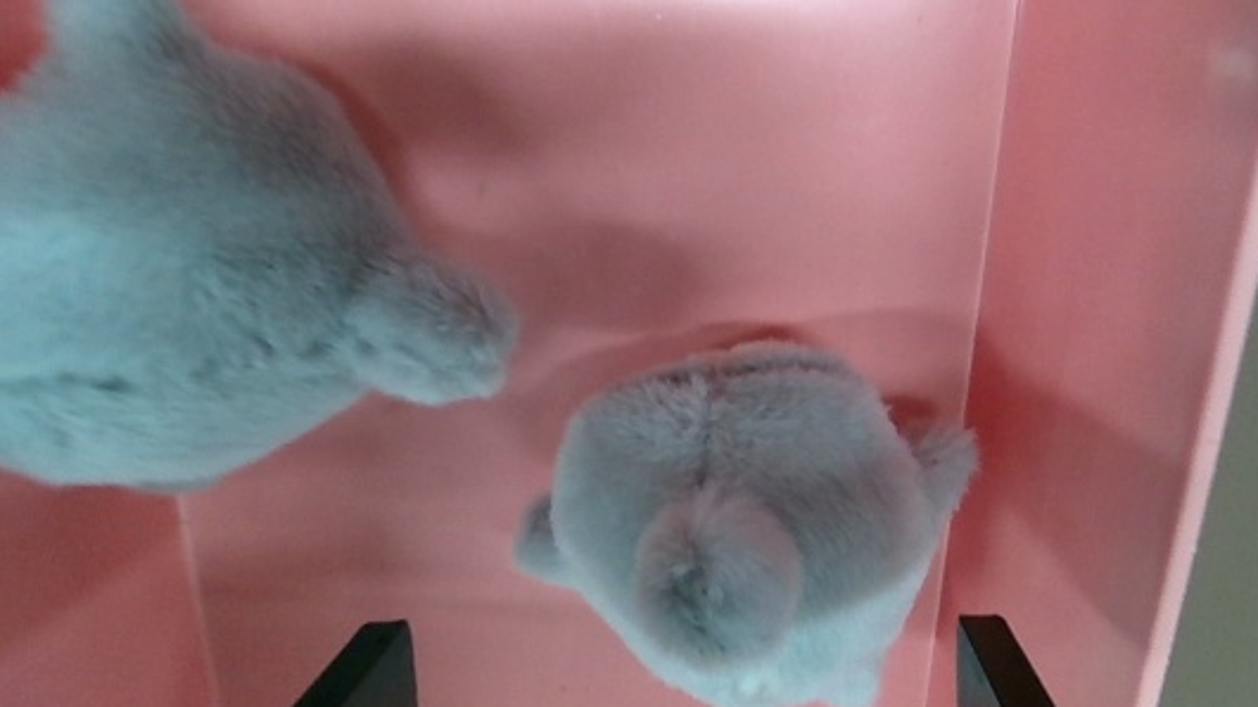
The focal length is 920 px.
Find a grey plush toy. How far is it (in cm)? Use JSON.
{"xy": [744, 516], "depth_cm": 17.2}
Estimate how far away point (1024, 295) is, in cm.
21.5
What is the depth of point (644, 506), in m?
0.187
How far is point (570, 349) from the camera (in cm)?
24.2
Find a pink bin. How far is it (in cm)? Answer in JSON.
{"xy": [900, 60], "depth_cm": 21.9}
